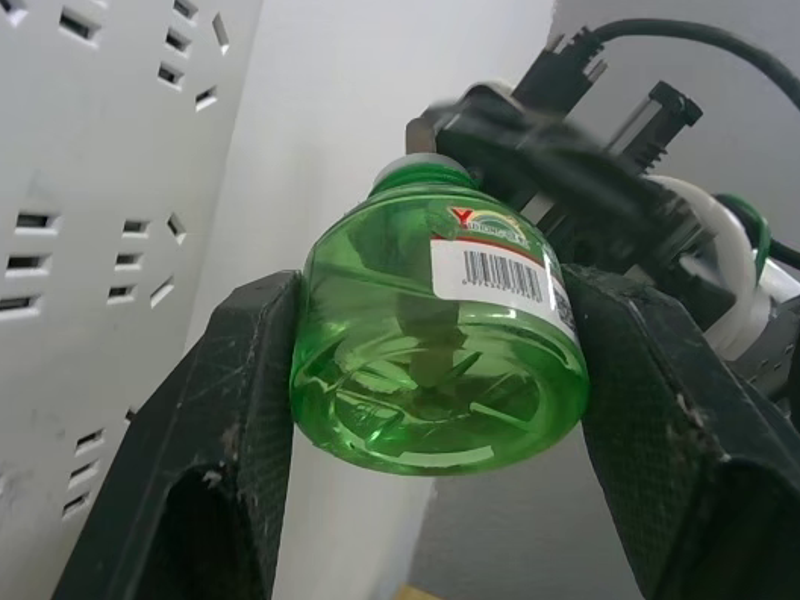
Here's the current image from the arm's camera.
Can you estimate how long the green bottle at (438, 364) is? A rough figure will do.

6 centimetres

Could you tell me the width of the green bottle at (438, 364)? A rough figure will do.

4 centimetres

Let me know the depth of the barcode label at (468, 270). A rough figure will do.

8 centimetres

